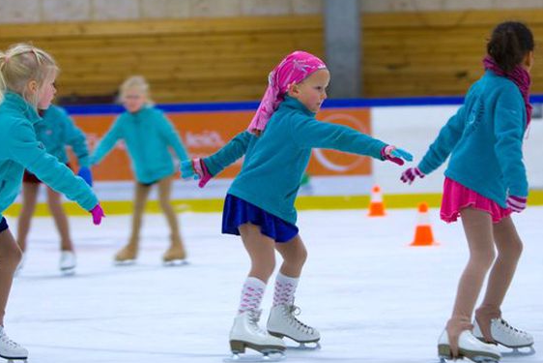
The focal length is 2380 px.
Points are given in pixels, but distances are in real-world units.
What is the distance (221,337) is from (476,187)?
1964mm

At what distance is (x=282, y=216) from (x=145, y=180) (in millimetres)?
7254

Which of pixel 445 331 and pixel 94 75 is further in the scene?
pixel 94 75

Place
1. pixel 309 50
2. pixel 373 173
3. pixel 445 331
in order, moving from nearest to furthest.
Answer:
1. pixel 445 331
2. pixel 373 173
3. pixel 309 50

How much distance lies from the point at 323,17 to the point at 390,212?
1122 cm

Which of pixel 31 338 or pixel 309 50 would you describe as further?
pixel 309 50

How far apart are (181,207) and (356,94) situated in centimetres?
834

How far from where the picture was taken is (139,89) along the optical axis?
52.5 ft

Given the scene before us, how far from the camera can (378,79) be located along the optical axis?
109 ft

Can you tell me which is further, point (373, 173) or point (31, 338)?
point (373, 173)

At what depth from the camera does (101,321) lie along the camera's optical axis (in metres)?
10.7

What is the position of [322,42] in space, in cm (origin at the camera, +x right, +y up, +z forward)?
(71, 193, 3311)

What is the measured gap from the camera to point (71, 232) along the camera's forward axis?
65.9ft

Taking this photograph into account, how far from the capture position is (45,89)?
8.32 metres

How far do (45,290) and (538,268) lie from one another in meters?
2.86

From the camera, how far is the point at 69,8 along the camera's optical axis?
33494 mm

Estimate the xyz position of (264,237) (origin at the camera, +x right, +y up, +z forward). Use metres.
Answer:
(-0.03, -0.21, 8.72)

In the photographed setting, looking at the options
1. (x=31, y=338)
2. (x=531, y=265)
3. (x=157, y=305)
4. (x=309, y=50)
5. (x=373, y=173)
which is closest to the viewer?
(x=31, y=338)

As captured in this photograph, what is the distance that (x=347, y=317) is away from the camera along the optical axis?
10.7 meters

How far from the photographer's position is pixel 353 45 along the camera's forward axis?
102 feet

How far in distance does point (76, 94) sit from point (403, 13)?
186 inches

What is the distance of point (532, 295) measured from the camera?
11632 millimetres

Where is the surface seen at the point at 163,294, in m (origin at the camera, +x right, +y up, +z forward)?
(-0.57, -0.60, 12.52)
